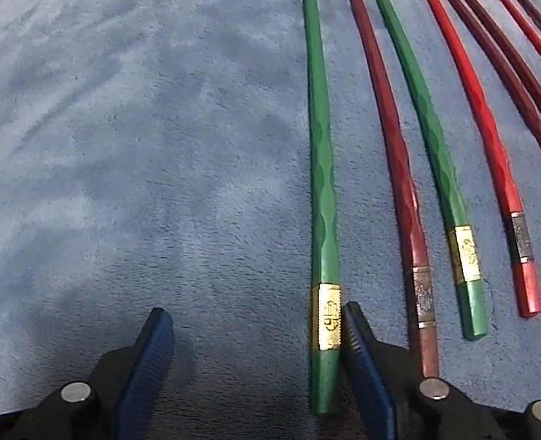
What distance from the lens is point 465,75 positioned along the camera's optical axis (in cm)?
16.1

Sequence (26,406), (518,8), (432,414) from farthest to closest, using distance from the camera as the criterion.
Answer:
(518,8)
(26,406)
(432,414)

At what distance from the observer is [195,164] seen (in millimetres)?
137

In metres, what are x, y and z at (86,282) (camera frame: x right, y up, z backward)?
(-0.060, -0.021, -0.119)

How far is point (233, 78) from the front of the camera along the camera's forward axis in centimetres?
15.1

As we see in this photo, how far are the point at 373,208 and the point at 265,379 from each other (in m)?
0.067

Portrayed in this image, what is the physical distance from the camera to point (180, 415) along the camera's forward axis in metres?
0.106

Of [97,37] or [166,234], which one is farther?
[97,37]

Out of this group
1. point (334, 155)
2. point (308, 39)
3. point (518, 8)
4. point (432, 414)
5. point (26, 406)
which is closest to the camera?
point (432, 414)

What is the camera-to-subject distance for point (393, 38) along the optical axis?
0.168 metres

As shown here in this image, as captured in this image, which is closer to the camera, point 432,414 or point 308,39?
point 432,414

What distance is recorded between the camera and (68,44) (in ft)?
0.496

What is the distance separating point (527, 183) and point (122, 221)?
0.162 metres

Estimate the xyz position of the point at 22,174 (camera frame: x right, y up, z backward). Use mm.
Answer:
(-95, 17, -131)

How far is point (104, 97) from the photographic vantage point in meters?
0.144

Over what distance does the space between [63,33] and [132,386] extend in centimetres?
16.0

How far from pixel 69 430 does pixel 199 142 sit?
106mm

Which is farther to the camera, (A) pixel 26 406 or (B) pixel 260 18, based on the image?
(B) pixel 260 18

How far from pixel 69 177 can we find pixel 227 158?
2.34 inches

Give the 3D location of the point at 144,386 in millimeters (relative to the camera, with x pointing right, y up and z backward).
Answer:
(-30, -40, -86)

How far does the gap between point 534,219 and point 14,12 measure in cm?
27.3

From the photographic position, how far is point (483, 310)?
121 mm

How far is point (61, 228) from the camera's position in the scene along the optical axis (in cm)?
12.5
